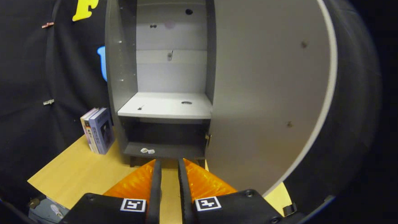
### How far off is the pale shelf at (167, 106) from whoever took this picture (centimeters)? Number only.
52.7

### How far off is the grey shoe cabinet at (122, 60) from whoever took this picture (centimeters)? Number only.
44.6

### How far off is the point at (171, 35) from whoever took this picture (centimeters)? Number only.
58.8

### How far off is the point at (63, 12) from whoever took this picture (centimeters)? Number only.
45.5

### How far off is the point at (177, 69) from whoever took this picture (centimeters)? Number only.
66.5

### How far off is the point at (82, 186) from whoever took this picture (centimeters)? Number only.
38.2

